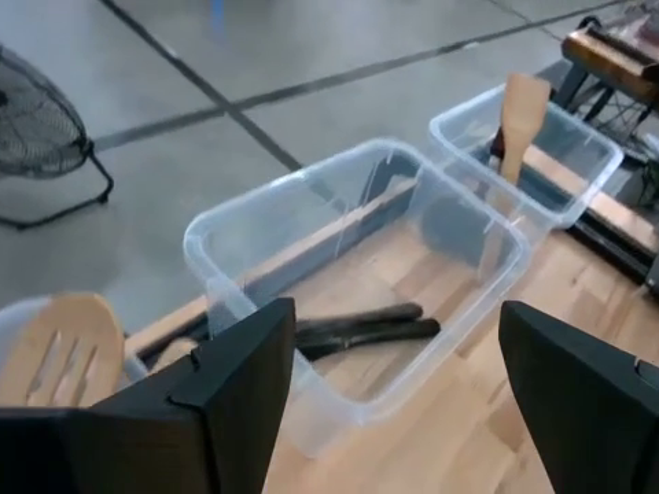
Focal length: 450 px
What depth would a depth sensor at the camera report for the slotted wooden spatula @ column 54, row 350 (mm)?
About 241 mm.
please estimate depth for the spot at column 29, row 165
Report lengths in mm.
About 1396 mm.
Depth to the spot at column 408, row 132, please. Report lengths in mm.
About 2461 mm.
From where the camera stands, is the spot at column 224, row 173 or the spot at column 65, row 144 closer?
The spot at column 65, row 144.
